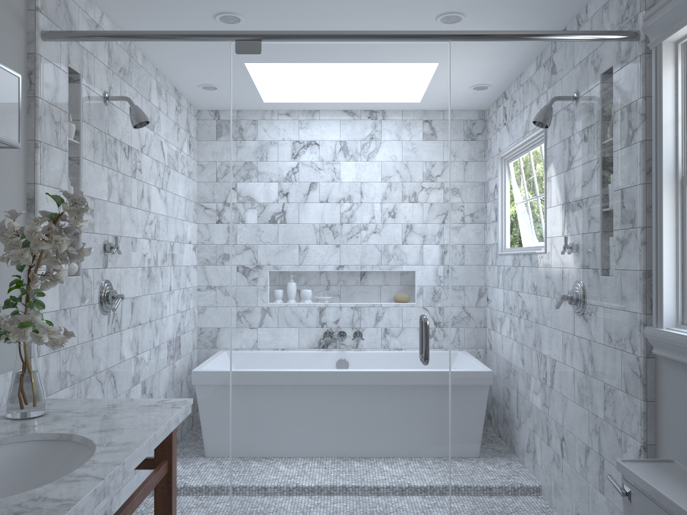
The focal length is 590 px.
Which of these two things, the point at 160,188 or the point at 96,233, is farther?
the point at 160,188

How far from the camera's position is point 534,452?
5.11 meters

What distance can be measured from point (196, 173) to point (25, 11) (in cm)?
490

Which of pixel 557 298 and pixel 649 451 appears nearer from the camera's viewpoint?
pixel 649 451

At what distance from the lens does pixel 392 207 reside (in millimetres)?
6812

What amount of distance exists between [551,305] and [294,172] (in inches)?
129

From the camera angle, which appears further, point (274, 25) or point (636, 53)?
point (636, 53)

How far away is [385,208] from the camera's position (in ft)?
22.3

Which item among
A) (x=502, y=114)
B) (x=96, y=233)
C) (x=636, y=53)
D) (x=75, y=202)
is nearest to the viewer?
(x=75, y=202)

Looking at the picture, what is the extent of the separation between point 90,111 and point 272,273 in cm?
245

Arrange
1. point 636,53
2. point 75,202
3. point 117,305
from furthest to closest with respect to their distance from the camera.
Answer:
point 636,53 > point 117,305 > point 75,202

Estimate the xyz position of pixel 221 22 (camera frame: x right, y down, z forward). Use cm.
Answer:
(-60, -115, 292)

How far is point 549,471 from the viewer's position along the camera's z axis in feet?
16.0

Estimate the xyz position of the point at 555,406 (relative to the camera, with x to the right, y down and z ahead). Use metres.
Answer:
(1.77, 1.24, 4.96)

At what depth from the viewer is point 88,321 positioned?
4.91 m

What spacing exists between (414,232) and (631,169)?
229cm

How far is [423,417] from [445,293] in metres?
1.63

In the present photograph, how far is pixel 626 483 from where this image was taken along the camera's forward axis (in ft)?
6.16

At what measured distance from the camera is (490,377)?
5456 mm

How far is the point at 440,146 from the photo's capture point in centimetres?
719

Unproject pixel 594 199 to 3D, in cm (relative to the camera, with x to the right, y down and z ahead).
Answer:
(230, -53, 545)

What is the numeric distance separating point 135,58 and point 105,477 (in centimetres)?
607

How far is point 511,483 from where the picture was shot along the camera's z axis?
490cm
